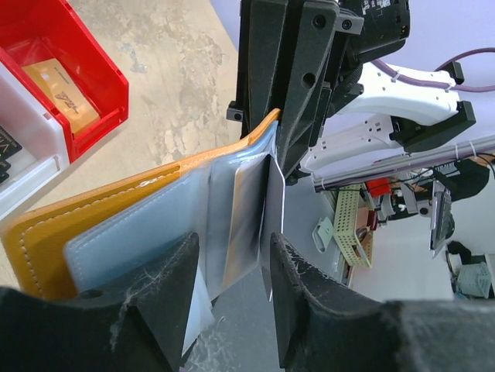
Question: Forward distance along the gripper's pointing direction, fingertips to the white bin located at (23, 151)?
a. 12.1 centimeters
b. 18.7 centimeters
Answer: b

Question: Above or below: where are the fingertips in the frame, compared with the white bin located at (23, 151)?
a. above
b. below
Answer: b

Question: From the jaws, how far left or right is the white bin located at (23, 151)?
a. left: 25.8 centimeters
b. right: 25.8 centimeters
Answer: a

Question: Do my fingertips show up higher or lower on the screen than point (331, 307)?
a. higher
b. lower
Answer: a

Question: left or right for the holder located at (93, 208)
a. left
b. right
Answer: a

